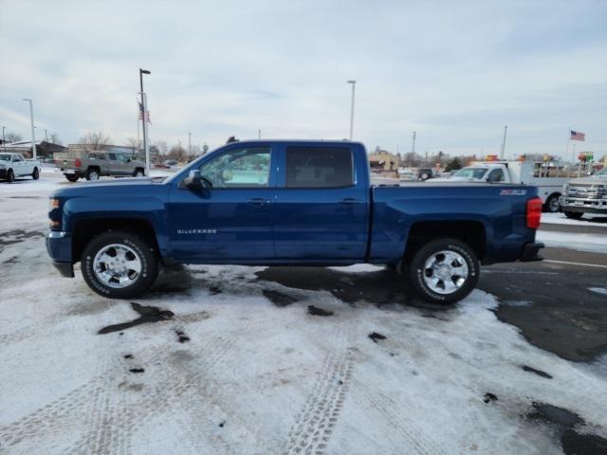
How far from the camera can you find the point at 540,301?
4.96m

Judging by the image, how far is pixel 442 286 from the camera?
474cm

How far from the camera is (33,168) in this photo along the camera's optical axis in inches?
980

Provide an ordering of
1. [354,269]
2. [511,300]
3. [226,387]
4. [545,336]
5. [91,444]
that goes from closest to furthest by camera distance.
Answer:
1. [91,444]
2. [226,387]
3. [545,336]
4. [511,300]
5. [354,269]

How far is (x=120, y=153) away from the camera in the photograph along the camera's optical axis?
25031 millimetres

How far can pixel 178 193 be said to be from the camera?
4.48 metres

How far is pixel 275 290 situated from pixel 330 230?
1159 millimetres

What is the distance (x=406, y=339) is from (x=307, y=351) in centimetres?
97

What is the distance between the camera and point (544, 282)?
5.78 m

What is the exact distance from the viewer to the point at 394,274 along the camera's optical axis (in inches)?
238

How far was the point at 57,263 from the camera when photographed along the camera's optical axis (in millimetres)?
4523

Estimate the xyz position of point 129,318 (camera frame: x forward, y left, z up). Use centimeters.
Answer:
(411, 179, -93)

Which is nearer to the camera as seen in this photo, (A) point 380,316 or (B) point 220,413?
(B) point 220,413

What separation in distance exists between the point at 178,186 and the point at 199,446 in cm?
289

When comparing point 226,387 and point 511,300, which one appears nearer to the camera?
point 226,387

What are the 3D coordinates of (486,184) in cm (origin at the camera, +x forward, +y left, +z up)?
(478, -219, 52)

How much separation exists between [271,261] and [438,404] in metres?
2.44

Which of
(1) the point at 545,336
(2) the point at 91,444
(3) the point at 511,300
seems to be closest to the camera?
(2) the point at 91,444

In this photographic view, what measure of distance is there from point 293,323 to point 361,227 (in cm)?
134

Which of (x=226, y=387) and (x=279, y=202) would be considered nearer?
(x=226, y=387)

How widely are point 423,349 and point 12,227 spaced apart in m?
9.43

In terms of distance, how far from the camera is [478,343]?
3746mm

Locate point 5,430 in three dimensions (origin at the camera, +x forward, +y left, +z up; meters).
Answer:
(2.43, 1.81, -1.24)
